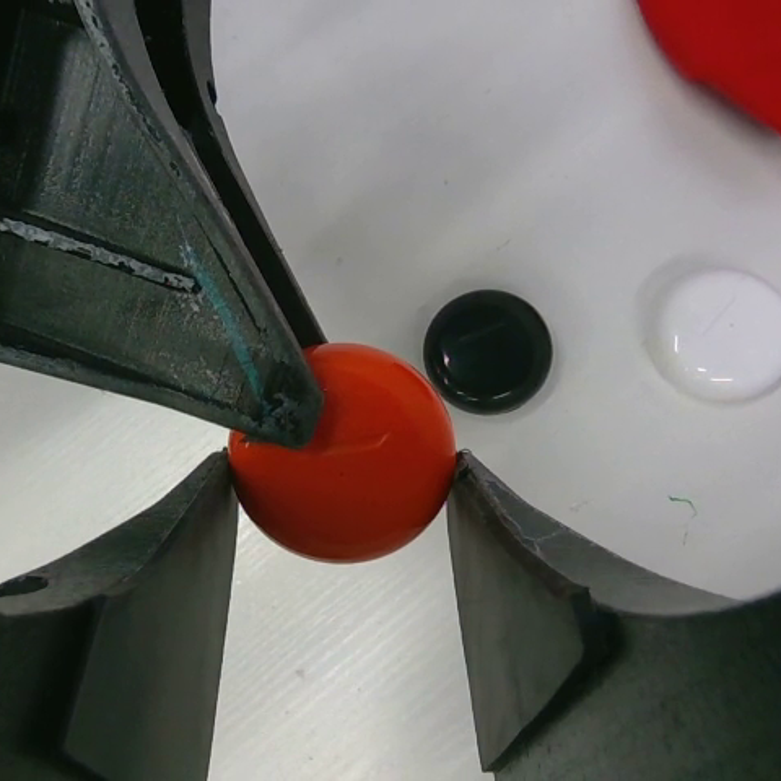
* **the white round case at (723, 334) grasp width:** 5.0 centimeters
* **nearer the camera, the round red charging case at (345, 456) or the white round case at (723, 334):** The round red charging case
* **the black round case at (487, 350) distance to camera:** 23.9 centimeters
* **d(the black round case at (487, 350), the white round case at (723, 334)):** 8.3 centimeters
